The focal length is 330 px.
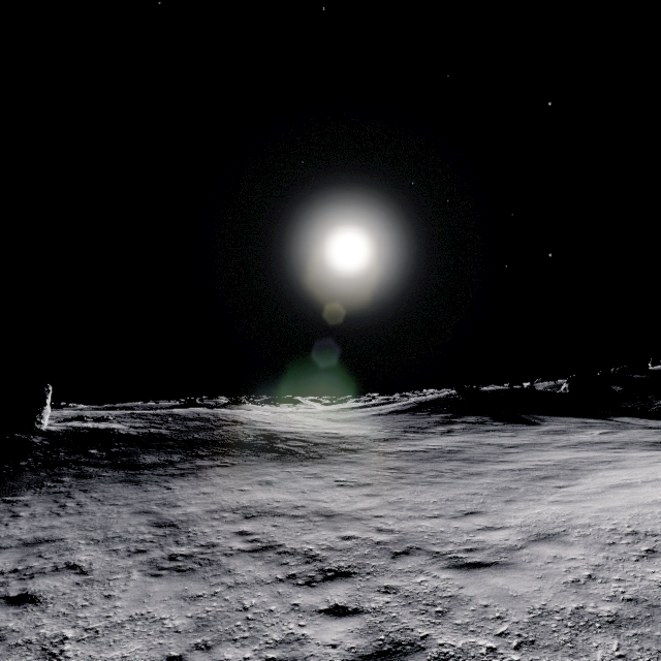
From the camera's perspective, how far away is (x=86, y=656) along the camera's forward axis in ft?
14.4

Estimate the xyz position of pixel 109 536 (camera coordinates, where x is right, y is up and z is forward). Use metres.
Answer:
(-5.63, -5.26, 8.44)

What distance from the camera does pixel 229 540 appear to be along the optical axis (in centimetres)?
785

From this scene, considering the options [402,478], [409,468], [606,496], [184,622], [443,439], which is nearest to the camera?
[184,622]

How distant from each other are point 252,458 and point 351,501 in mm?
7975

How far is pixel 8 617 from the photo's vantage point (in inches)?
213

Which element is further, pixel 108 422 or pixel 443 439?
pixel 108 422

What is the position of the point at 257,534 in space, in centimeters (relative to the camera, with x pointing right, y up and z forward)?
(-179, -501, 812)

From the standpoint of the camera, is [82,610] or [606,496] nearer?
[82,610]

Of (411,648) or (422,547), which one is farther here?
(422,547)

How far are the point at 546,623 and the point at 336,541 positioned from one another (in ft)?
14.1

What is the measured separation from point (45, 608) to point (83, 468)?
39.3 feet

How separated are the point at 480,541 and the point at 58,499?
1380cm

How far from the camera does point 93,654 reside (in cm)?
443

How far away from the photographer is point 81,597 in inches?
230

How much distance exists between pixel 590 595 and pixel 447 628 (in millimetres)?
1919

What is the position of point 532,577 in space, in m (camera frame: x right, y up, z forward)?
(3.03, -3.71, 4.96)

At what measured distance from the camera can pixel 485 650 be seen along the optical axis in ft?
12.5

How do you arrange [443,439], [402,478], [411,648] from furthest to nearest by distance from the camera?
[443,439] > [402,478] > [411,648]

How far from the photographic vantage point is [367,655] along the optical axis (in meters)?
3.95

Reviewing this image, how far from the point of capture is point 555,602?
4.32 m

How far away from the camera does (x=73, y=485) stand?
1330 centimetres

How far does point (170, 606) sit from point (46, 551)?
4.82 m
